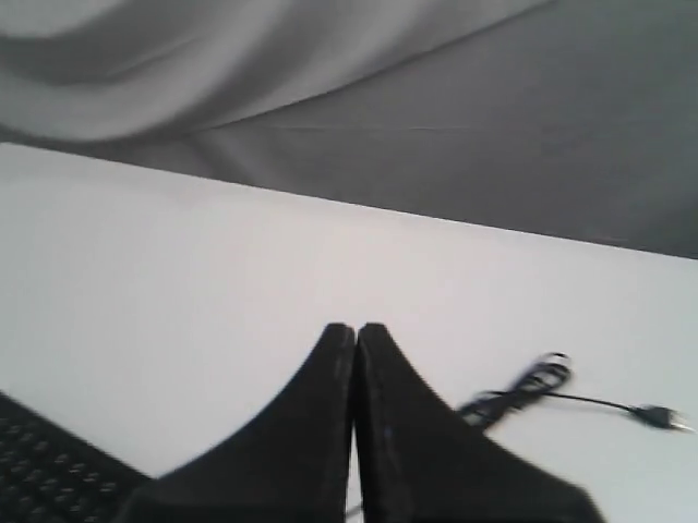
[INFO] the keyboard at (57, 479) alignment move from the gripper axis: left by 23.4 cm and down by 26.1 cm
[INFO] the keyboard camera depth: 43.8 cm
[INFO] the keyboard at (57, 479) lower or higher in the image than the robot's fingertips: lower
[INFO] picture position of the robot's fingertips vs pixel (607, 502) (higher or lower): higher
